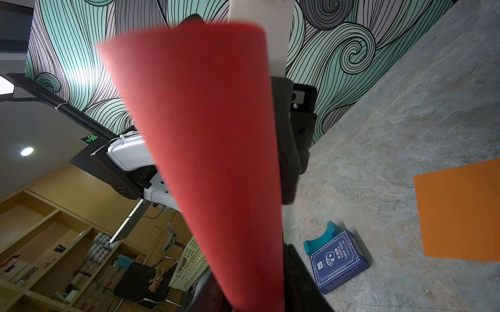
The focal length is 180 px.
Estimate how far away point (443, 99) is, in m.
0.315
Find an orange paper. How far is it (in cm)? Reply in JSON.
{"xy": [457, 193], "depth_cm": 22.7}
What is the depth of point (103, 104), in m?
0.668
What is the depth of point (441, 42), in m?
0.395
